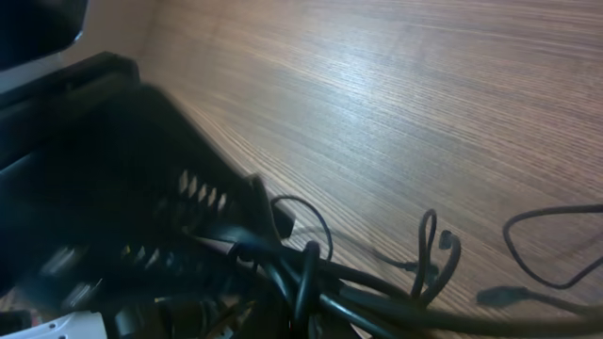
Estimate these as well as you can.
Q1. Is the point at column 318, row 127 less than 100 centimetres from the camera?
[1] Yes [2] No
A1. 1

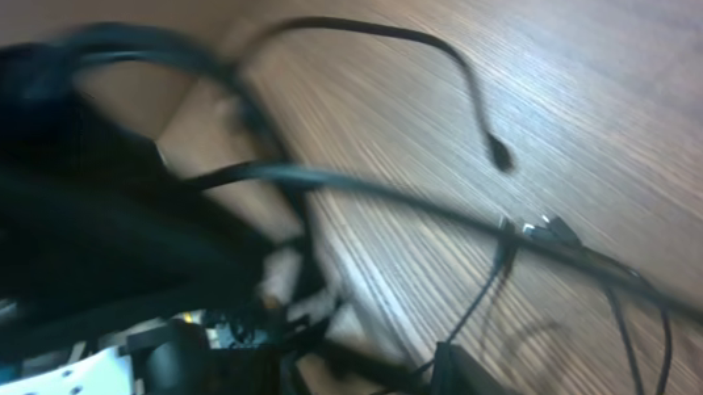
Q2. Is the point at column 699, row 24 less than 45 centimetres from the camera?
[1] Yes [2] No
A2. 1

